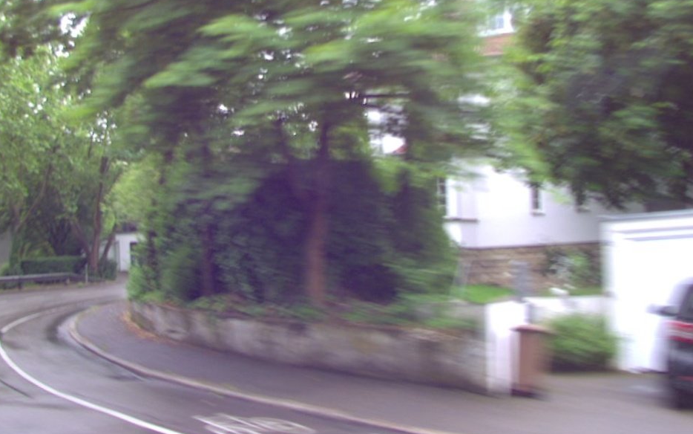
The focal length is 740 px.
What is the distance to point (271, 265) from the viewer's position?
12680 millimetres

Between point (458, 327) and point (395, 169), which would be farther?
point (395, 169)

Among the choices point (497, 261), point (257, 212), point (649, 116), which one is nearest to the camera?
point (257, 212)

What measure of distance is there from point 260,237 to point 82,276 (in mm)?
38155

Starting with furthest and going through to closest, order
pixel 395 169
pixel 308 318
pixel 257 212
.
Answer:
1. pixel 395 169
2. pixel 257 212
3. pixel 308 318

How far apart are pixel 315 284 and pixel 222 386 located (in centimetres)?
267

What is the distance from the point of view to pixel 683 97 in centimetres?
1960

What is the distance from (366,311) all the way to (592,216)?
47.6 ft

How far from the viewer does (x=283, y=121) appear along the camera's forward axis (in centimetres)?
1074

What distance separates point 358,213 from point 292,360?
9.35 ft

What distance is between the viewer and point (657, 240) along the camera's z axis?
12664 mm

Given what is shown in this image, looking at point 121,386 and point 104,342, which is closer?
point 121,386

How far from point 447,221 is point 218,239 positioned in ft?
15.6

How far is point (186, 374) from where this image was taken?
36.3 ft

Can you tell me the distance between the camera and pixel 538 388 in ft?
31.7

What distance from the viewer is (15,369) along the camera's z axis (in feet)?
39.8

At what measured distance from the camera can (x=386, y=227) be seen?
553 inches

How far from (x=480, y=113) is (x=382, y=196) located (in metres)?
3.25

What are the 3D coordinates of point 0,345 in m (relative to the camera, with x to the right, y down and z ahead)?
(-7.83, 2.78, 15.74)

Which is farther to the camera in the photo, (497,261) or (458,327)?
(497,261)

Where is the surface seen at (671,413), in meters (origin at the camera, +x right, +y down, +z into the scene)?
(3.57, 2.14, 8.66)

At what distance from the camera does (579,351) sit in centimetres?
1248

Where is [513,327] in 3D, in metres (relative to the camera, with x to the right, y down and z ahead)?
(2.15, 1.41, 9.98)
